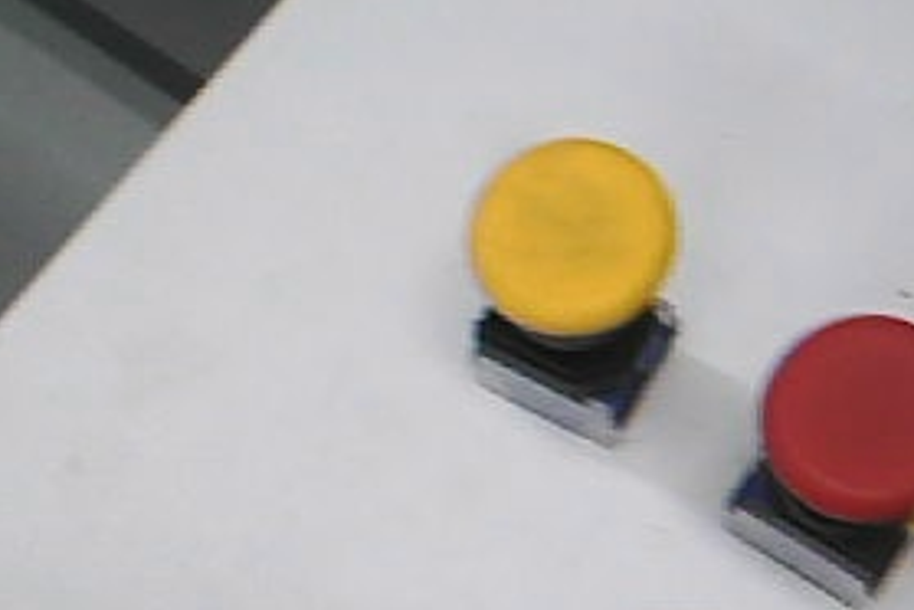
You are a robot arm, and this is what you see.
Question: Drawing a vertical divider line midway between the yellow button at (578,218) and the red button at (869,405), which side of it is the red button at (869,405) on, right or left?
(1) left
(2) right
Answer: 2

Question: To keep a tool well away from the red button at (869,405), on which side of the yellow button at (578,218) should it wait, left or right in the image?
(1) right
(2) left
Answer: 2

